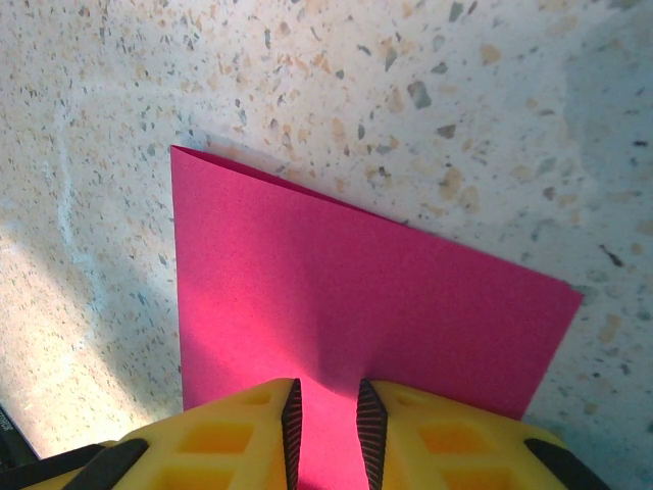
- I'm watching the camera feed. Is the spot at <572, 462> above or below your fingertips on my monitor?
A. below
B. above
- A
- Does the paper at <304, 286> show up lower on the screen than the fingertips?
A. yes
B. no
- B
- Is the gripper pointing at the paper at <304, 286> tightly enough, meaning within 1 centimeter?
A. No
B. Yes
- A
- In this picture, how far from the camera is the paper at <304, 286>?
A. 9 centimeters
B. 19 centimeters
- A
